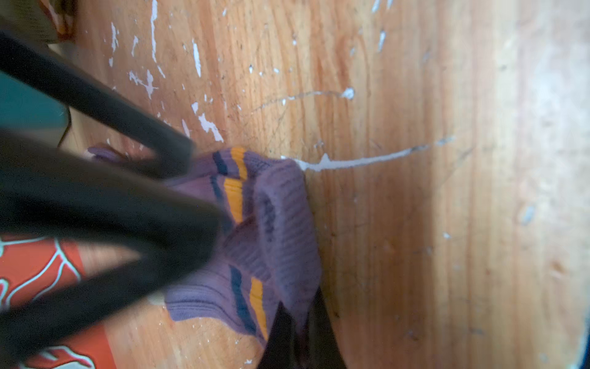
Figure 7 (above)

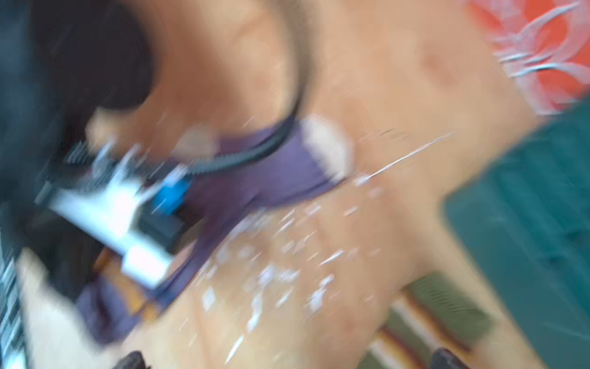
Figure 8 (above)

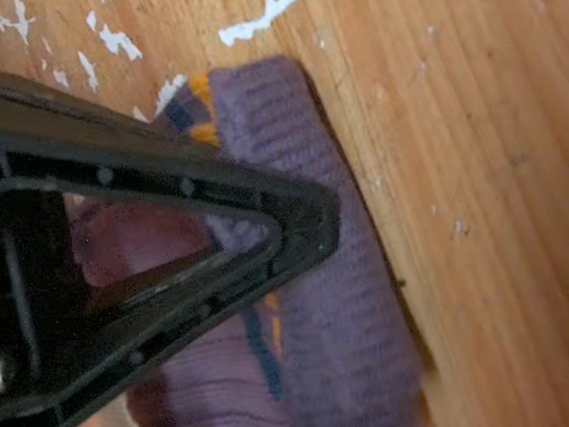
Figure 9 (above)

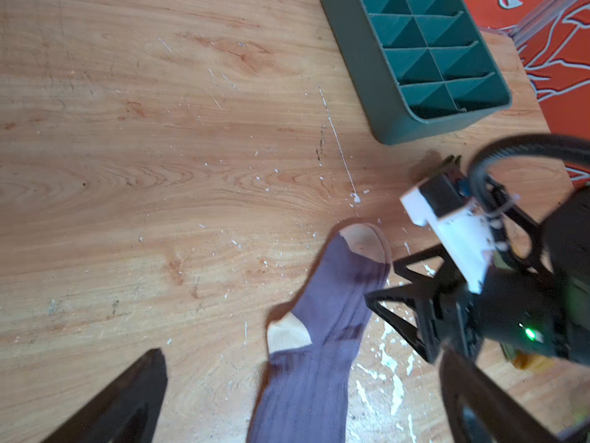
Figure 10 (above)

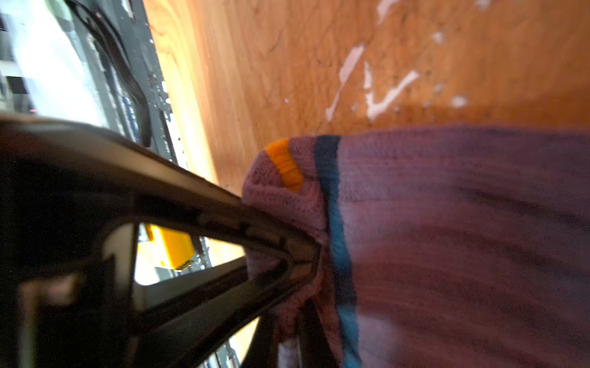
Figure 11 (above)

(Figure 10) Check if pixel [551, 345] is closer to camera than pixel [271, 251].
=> yes
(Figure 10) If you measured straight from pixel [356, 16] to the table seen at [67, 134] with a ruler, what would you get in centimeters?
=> 39.5
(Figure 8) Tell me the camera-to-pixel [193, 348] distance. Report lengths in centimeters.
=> 26.5
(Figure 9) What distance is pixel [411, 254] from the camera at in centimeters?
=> 12.4
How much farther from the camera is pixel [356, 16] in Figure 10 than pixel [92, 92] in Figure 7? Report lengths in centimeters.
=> 32.8
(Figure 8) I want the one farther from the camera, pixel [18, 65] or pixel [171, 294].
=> pixel [171, 294]
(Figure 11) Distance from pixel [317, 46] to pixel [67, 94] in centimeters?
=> 34.2
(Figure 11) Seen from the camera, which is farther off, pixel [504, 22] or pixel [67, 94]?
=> pixel [67, 94]
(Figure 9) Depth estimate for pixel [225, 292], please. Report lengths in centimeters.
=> 12.1
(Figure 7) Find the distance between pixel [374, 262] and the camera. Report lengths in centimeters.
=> 7.7
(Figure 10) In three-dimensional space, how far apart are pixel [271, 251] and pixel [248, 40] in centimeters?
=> 29.2
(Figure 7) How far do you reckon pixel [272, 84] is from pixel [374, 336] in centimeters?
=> 10.5
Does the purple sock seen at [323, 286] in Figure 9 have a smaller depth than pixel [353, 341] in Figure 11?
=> no
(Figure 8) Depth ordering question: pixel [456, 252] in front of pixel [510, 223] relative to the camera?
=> no
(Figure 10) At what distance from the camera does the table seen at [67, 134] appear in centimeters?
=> 29.6
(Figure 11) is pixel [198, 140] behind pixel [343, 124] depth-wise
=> yes
